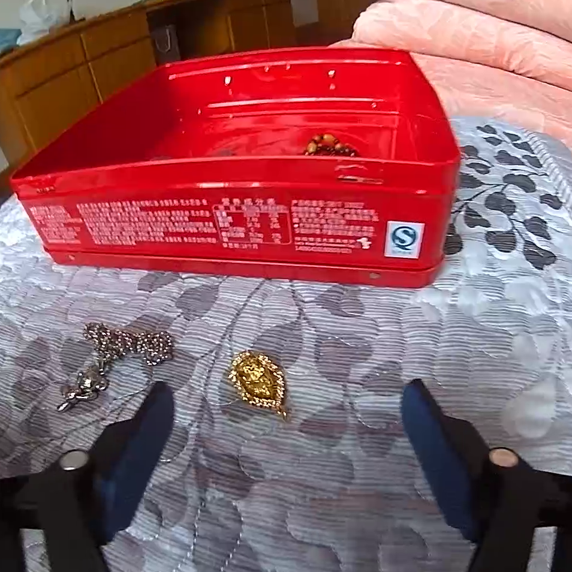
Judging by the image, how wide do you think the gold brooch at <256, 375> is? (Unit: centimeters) 2.4 cm
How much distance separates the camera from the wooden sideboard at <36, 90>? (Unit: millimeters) Roughly 1057 mm.
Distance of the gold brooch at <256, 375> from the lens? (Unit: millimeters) About 144 mm from the camera.
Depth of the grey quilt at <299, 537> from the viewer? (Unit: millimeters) Maybe 103 mm.
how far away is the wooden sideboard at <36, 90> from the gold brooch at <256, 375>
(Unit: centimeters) ~157.5 cm
